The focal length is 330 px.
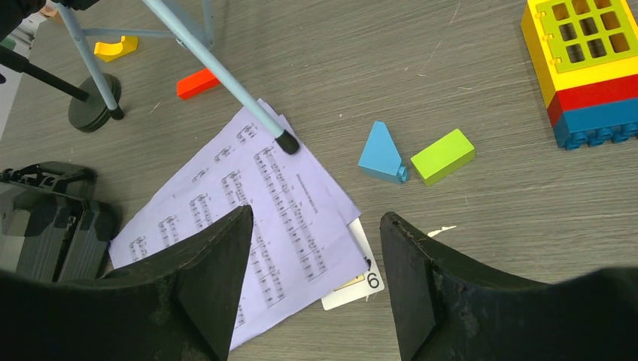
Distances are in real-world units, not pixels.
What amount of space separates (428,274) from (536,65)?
0.990 feet

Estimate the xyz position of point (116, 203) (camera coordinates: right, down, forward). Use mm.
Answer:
(-296, 32, 468)

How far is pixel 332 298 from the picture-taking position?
1.021 feet

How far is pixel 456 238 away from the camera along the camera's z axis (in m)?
0.287

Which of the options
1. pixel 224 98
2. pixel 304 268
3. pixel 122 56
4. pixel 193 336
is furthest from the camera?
pixel 122 56

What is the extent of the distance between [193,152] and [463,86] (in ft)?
1.118

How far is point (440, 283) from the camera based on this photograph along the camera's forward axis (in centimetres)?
7.7

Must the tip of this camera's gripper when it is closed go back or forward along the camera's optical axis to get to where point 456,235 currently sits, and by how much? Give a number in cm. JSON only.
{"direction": "forward", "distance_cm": 13.8}

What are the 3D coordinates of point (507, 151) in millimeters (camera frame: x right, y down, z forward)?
(169, -27, 292)

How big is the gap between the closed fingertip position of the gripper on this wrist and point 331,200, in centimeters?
19.1

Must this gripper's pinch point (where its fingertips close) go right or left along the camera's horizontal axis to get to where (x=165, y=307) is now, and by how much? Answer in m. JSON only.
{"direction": "left", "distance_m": 0.030}

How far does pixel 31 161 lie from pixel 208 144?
41.1cm

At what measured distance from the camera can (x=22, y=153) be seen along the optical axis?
1.995 feet

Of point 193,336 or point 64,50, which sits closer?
point 193,336

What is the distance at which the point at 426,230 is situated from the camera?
29.9cm

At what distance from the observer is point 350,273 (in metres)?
0.311

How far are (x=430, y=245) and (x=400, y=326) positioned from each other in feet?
0.111

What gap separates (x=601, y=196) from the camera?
0.256 m

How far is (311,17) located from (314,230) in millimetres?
284

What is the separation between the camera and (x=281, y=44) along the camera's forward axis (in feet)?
1.435

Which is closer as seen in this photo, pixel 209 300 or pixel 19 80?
pixel 209 300

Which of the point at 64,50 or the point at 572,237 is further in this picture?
the point at 64,50

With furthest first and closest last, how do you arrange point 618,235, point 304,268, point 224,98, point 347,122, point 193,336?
point 224,98 > point 347,122 > point 304,268 > point 618,235 > point 193,336

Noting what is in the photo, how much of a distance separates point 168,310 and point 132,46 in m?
0.634

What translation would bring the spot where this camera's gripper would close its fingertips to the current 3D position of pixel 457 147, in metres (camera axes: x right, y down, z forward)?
(0.124, -0.047, 0.137)

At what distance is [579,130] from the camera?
248 mm

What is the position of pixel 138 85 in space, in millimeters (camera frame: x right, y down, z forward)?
(-302, -160, 534)
